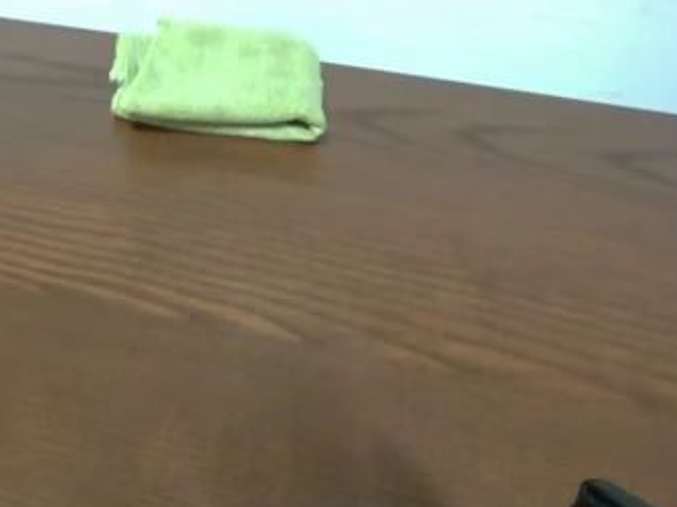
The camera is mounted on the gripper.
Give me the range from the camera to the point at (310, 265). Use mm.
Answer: Approximately 370 millimeters
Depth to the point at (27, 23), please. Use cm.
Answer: Approximately 59.6 centimeters
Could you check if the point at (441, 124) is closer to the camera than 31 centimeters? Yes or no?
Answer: No
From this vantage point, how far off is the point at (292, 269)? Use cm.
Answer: Approximately 36.5 centimeters
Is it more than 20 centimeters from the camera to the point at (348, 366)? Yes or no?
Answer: Yes
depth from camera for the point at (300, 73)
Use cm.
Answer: Approximately 48.1 centimeters
